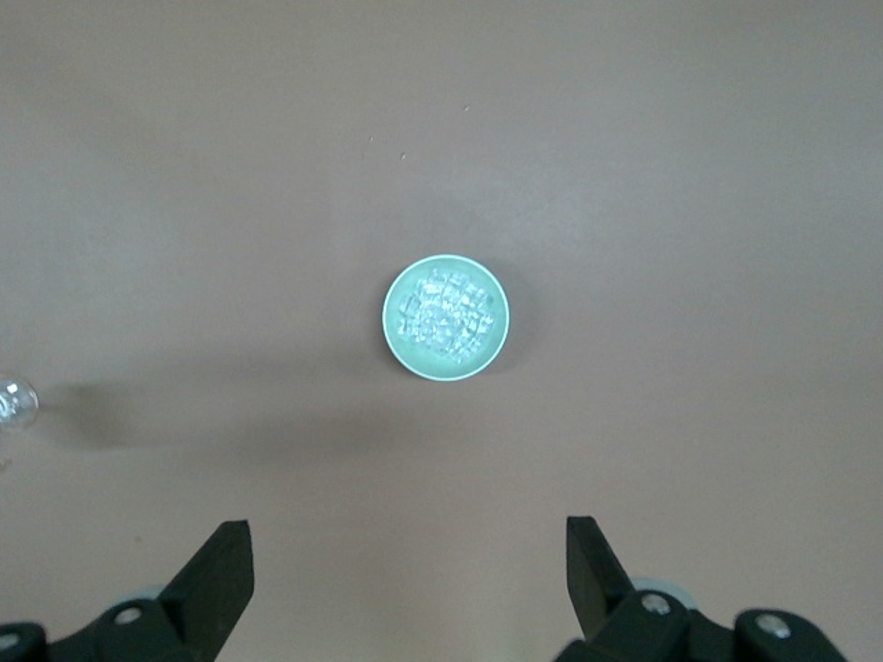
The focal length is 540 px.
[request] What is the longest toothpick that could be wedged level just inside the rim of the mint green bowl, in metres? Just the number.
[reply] 0.127
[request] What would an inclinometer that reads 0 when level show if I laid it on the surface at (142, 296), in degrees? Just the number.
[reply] 0
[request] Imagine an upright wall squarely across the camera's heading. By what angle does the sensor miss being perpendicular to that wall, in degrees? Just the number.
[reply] 7
